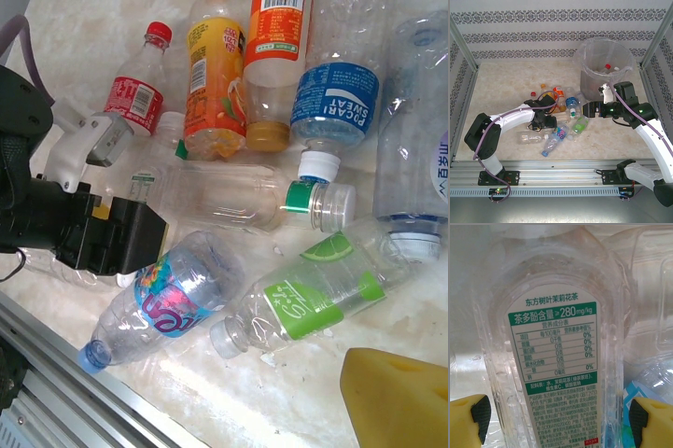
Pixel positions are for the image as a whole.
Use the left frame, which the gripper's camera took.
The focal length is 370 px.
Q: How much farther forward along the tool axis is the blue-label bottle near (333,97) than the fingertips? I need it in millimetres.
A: 225 millimetres
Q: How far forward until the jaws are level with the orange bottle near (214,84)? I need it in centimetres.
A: 30.1 centimetres
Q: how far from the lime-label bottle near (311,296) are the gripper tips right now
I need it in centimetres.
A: 19.8 centimetres
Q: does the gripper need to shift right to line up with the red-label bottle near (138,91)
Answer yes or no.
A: no
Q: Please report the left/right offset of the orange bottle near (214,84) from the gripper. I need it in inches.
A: right by 1.6 inches
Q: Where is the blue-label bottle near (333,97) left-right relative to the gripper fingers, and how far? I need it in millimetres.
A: right by 124 millimetres
